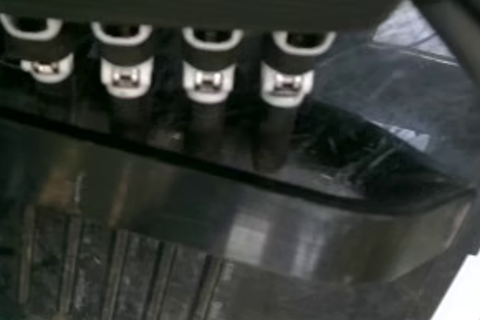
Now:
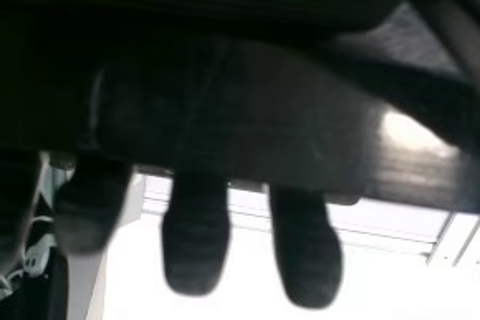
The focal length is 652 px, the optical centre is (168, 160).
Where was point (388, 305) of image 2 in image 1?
out of view
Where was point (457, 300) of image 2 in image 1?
out of view
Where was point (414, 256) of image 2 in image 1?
out of view
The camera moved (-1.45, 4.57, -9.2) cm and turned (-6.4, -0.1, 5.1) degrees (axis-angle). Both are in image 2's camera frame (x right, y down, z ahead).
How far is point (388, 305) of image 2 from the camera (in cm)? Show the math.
In image 1: out of view, so can't triangulate
Depth ≈ 88.1 cm
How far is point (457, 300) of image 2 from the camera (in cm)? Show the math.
In image 1: out of view, so can't triangulate
Depth ≈ 86.3 cm
